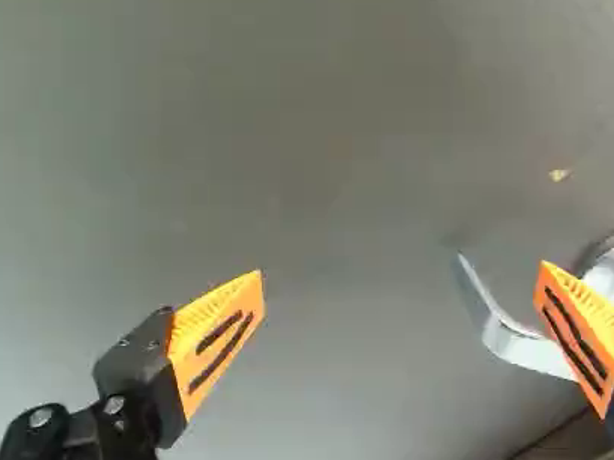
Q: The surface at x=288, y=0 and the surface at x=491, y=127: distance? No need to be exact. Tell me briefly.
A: Close to 0.11 meters.
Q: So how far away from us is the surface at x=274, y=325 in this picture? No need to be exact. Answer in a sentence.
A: It's roughly 0.29 meters from the lens.
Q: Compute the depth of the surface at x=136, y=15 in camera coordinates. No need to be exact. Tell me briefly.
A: 0.18 meters from the camera.
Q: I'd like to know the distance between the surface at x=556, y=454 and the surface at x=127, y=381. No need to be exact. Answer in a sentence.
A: It comes to 0.32 meters.
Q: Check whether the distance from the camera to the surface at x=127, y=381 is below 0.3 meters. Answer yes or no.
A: Yes.
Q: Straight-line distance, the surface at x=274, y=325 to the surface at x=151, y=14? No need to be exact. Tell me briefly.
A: Roughly 0.21 meters in a straight line.
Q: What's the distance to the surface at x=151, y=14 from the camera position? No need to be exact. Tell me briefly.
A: Depth: 0.18 meters.
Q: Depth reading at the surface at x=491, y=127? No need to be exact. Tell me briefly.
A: Somewhere near 0.16 meters.
